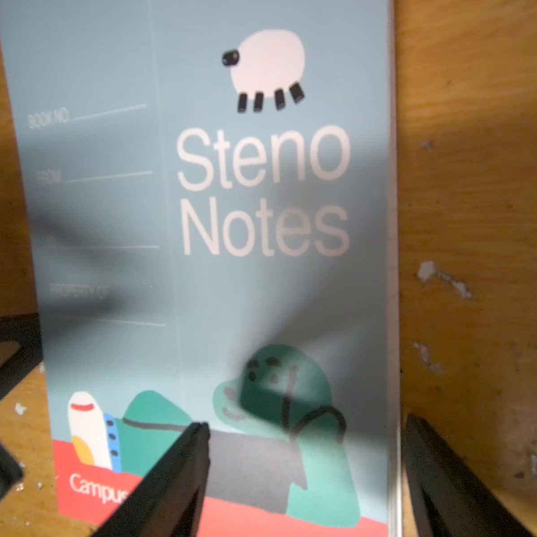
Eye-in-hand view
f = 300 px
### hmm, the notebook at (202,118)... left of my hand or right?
left

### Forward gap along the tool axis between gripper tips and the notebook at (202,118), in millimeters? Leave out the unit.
47

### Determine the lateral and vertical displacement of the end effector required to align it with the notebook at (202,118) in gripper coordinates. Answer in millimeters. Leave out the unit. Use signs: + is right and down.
(-32, -84)

